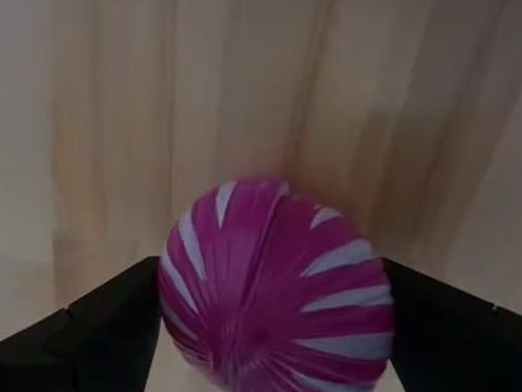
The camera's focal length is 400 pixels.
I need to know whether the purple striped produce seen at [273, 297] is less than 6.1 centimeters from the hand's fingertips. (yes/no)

yes

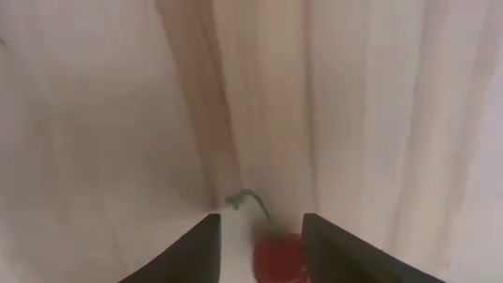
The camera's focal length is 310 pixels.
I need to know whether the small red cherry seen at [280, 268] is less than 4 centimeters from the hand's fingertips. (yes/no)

yes

